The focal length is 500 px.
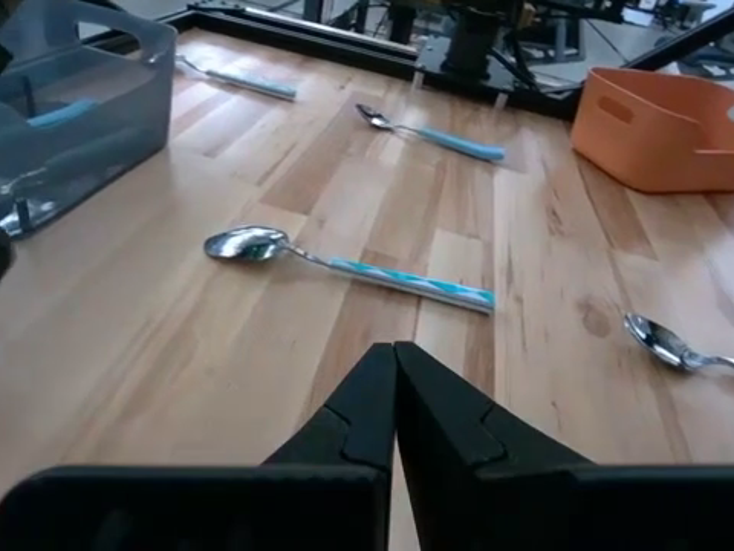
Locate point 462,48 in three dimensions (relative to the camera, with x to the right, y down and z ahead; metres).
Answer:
(0.119, -0.283, 0.620)

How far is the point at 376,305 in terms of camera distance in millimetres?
283

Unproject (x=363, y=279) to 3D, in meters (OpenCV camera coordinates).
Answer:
(-0.003, 0.002, 0.297)

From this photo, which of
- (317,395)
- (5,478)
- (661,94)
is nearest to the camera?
(5,478)

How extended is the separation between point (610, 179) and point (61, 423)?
50.3 cm

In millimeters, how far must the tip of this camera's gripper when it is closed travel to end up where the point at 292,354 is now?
141

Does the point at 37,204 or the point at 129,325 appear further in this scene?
the point at 37,204

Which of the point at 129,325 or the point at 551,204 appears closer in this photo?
the point at 129,325

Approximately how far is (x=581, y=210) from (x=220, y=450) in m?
0.36

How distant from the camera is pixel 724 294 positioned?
36.8 centimetres

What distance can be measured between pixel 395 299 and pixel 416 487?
0.21 metres

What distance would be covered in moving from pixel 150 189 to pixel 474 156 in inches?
11.67

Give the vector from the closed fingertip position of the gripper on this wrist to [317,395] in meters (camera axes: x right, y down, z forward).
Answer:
(-0.030, 0.035, 0.117)

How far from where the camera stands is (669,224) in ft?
1.46

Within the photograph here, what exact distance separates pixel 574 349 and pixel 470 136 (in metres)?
0.30

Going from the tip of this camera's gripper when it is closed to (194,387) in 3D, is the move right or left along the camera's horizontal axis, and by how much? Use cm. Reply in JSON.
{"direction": "left", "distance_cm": 8.3}

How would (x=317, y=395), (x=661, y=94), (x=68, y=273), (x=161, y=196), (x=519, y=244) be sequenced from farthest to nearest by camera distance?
(x=661, y=94), (x=519, y=244), (x=161, y=196), (x=68, y=273), (x=317, y=395)

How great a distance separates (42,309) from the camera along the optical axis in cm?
23.2

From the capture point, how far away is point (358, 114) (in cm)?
51.8

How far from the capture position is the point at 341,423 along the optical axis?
0.07 metres

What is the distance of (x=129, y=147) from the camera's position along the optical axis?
0.34 meters

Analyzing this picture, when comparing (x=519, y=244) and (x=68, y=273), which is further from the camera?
(x=519, y=244)

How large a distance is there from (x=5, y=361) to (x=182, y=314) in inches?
3.03

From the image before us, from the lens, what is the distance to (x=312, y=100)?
526 millimetres

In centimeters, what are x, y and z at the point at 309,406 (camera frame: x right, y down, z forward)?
(-2.6, 5.8, 22.0)

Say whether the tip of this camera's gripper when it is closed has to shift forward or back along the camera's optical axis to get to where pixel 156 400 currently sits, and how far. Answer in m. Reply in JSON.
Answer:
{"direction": "forward", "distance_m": 0.098}

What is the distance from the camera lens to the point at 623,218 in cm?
43.7
